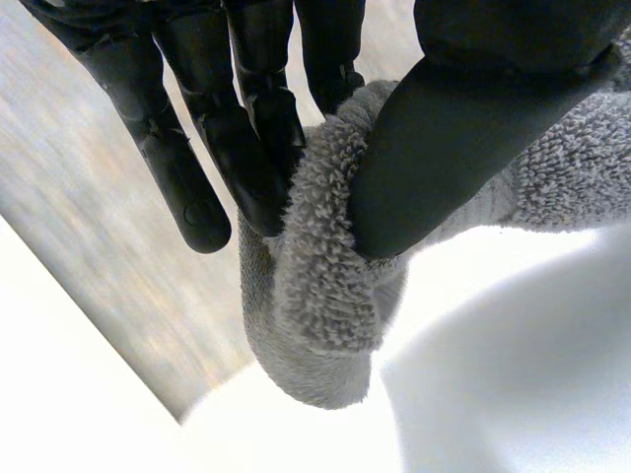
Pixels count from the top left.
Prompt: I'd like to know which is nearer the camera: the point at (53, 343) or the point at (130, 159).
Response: the point at (53, 343)

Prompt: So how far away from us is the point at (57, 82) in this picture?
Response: 56.1 centimeters

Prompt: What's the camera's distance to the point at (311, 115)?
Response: 61.4 centimeters

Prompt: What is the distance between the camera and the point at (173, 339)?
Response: 64.5 centimeters

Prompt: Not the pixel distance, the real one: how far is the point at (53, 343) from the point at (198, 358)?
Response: 21.7 centimeters

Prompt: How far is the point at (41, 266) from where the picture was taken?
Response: 59.1 centimeters

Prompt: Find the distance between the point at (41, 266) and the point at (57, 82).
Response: 27.7 centimeters

